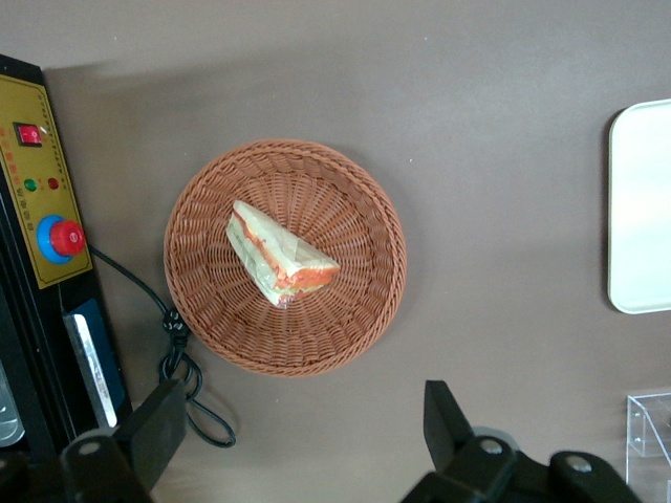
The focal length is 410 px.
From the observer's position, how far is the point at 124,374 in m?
0.585

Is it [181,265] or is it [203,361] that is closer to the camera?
[181,265]

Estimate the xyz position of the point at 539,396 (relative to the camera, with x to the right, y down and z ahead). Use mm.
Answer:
(285, 198, 572)

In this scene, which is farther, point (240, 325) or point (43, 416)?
point (240, 325)

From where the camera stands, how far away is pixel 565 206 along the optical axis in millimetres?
515

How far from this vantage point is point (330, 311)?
54.2cm

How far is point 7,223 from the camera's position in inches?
16.03

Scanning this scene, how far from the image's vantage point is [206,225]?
0.518 m

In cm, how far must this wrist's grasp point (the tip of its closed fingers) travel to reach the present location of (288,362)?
37.6

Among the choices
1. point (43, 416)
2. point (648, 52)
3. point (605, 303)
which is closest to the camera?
point (43, 416)

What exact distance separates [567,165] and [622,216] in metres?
0.098

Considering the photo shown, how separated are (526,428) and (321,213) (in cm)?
42.8

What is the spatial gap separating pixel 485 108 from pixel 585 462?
0.476 meters

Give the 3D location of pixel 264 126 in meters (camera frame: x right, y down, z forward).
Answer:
(-0.092, -0.163, 0.507)

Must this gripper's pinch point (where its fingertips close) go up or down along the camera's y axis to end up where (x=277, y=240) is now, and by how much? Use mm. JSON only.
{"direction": "up", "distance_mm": 70}

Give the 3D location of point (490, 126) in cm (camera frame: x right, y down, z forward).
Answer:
(18.7, -16.1, 49.7)

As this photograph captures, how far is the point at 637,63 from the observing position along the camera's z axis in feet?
1.567

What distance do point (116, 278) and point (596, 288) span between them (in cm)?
64.6

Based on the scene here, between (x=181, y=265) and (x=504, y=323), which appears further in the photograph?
(x=504, y=323)

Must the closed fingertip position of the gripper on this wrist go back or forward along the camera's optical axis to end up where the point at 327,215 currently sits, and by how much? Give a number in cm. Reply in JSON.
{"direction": "forward", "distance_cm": 34.7}

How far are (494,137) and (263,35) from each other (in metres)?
0.307

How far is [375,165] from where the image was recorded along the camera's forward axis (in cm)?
51.2

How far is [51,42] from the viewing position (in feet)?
1.621

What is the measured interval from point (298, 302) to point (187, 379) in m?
0.194

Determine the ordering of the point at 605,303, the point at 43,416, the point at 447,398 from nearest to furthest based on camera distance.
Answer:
the point at 447,398 → the point at 43,416 → the point at 605,303

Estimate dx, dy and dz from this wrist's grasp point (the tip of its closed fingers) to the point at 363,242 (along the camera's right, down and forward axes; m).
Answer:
(0.044, -0.071, 0.356)

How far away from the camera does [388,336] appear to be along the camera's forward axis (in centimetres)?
56.0
